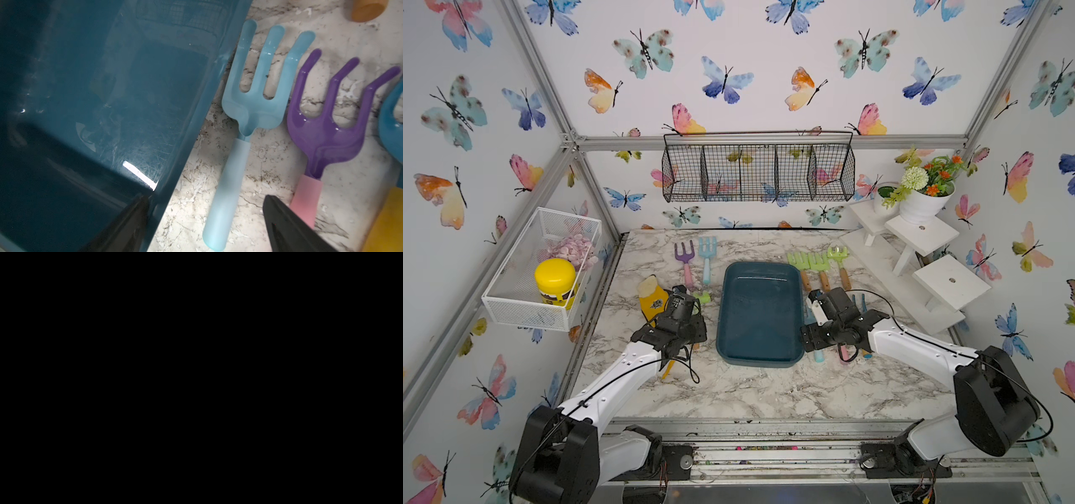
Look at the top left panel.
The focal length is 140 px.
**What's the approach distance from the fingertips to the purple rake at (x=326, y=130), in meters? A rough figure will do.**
0.06 m.

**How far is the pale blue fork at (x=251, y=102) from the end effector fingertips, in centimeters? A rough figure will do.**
10 cm.

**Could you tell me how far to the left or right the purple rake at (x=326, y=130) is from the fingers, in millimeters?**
Right: 120 mm.

